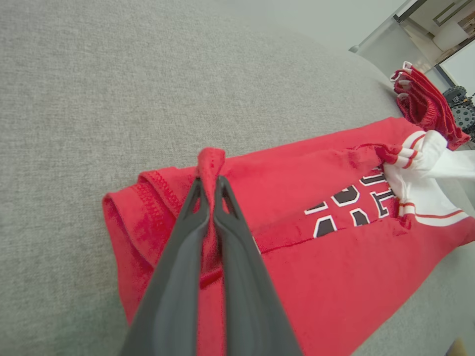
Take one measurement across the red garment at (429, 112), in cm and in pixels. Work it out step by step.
Real size ≈ 16.0 cm
Edges: (395, 74), (460, 145)
Size in pixels = √((460 − 395)² + (145 − 74)²) = 96 px
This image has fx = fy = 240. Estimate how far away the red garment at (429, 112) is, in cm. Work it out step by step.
Depth = focal length × real size ÷ size in pixels = 240 × 16.0 ÷ 96 = 40.0 cm
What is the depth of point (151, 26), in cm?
21.2
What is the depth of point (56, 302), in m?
0.10
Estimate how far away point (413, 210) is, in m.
0.25
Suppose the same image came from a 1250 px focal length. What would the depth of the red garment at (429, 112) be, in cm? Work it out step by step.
Depth = focal length × real size ÷ size in pixels = 1250 × 16.0 ÷ 96 = 208.3 cm
